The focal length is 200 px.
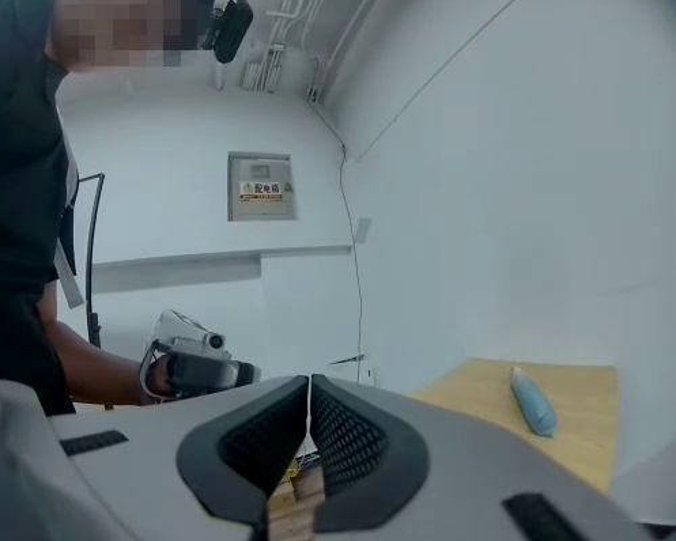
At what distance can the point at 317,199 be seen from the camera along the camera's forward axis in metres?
1.504

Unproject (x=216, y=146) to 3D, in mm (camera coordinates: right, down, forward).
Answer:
(-880, -948, 1245)

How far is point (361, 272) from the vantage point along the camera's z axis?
1.572 m

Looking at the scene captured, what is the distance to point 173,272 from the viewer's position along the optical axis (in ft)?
3.556

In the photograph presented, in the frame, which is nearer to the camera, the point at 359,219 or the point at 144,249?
the point at 144,249

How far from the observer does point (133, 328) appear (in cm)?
90.2

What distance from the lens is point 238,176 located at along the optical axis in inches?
51.61

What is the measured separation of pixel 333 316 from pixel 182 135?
1.793m

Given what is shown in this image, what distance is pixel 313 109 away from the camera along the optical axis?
1.719 metres

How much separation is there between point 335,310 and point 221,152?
143.3cm

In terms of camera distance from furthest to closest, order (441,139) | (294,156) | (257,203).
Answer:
(294,156) > (257,203) > (441,139)

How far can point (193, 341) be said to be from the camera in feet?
0.689

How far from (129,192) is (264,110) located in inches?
50.78

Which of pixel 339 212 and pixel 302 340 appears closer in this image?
pixel 302 340

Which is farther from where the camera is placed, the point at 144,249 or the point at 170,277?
the point at 170,277

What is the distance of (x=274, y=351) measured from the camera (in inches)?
47.39

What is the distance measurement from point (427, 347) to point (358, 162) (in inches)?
55.86

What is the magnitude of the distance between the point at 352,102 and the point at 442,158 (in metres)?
1.097

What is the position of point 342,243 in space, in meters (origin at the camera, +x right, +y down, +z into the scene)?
(0.031, -0.196, 1.507)

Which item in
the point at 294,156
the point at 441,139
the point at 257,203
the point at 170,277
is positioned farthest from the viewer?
the point at 294,156

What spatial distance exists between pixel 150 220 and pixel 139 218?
0.085 m

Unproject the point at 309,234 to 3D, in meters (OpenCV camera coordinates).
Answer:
(-0.198, -0.254, 1.414)

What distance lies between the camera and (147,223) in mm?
956
